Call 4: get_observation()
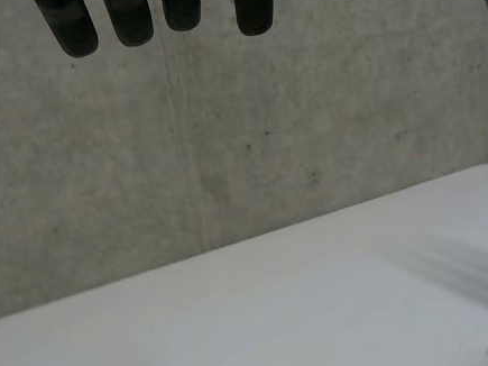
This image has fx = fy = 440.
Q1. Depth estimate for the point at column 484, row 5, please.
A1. 864 millimeters

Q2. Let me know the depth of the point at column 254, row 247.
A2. 704 millimeters

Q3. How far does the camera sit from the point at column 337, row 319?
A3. 462 millimeters

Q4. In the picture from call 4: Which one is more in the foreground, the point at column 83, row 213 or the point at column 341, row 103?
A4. The point at column 83, row 213

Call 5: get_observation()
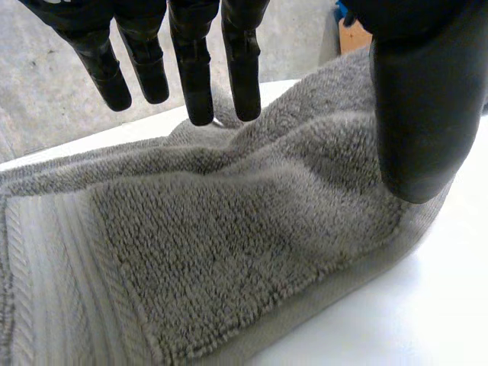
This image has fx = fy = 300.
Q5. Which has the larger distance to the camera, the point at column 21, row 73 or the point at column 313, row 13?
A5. The point at column 313, row 13

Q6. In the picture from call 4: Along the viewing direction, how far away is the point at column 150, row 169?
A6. 666 millimeters

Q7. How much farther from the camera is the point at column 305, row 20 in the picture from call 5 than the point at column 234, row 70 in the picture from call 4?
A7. 357 millimeters

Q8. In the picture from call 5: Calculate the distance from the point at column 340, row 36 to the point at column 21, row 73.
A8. 1081 millimeters

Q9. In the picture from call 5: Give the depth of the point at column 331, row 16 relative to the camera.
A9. 1133 millimeters

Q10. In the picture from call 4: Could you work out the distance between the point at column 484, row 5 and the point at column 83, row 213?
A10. 858 millimeters

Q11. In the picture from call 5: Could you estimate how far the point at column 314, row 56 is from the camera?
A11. 1142 millimeters

